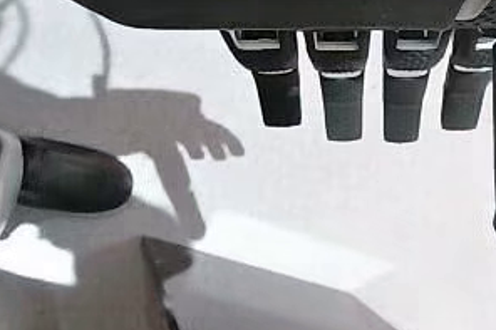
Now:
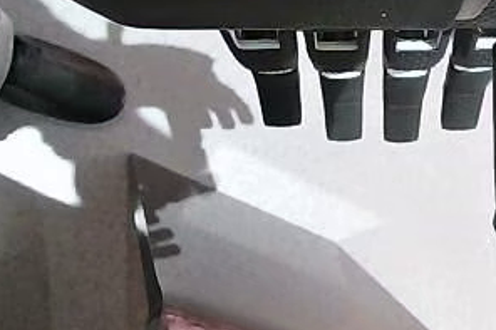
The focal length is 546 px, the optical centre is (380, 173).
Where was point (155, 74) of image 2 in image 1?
[156, 153]
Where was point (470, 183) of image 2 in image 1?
[474, 214]
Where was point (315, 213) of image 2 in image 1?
[327, 266]
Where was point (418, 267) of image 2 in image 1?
[434, 305]
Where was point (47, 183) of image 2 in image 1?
[63, 277]
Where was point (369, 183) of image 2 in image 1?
[376, 228]
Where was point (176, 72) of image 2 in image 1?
[177, 148]
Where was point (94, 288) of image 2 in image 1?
out of view
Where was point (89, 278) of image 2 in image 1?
out of view
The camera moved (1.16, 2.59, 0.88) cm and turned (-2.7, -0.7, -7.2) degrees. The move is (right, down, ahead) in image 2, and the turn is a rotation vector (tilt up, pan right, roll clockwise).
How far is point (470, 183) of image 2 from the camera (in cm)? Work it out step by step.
In image 1: (474, 214)
Lens distortion: small
Corrected for the turn = (474, 214) rotated by (2.7, 0.7, 7.2) degrees = (476, 200)
Disparity in y = 200 − 183 = 17 px
Pixels from centre = 200 − 173 = 27 px
Depth = (focal length × move down − pixels from centre × move ahead) ÷ disparity = (546 × 2.59 − 27 × 0.88) ÷ 17 = (1414.14 − 23.76) ÷ 17 = 1390.38 ÷ 17 = 81.8 cm
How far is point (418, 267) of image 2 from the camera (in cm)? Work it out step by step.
In image 1: (434, 305)
Lens distortion: small
Corrected for the turn = (434, 305) rotated by (2.7, 0.7, 7.2) degrees = (425, 284)
Disparity in y = 284 − 267 = 17 px
Pixels from centre = 284 − 173 = 111 px
Depth = (focal length × move down − pixels from centre × move ahead) ÷ disparity = (546 × 2.59 − 111 × 0.88) ÷ 17 = (1414.14 − 97.68) ÷ 17 = 1316.46 ÷ 17 = 77.4 cm
